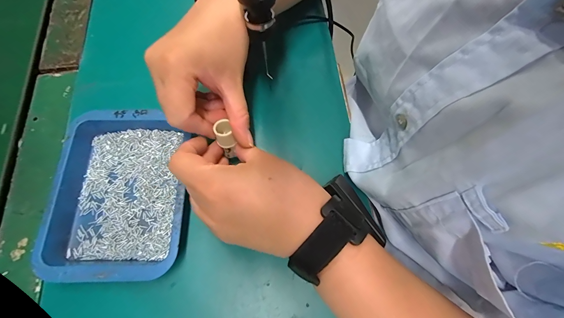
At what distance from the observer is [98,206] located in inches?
10.30

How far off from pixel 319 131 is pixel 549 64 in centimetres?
19.4

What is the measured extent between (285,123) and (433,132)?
0.161m

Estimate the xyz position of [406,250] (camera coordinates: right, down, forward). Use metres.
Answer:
(0.130, 0.096, 0.287)

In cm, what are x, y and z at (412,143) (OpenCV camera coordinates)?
(9.3, -1.1, 19.4)

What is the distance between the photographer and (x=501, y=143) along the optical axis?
0.136 meters

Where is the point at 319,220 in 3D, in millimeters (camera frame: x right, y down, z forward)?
(26, 42, 188)

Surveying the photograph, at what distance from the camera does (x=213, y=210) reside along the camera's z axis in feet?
0.624

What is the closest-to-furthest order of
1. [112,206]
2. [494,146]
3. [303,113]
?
1. [494,146]
2. [112,206]
3. [303,113]

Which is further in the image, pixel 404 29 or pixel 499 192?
pixel 404 29

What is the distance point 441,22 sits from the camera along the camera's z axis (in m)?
0.174

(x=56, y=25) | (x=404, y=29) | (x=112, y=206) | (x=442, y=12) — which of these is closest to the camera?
(x=442, y=12)

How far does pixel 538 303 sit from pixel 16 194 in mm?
430

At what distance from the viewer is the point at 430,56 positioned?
0.599ft

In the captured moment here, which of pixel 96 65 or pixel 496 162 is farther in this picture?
pixel 96 65

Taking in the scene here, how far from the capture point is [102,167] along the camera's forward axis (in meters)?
0.274

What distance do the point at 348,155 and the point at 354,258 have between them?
0.364ft

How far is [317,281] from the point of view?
0.623ft

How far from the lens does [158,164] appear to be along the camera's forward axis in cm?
27.1

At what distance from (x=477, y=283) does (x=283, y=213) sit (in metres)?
0.133

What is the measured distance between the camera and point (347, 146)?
271mm

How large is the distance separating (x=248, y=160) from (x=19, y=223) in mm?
233

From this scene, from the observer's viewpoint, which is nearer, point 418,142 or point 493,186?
point 493,186
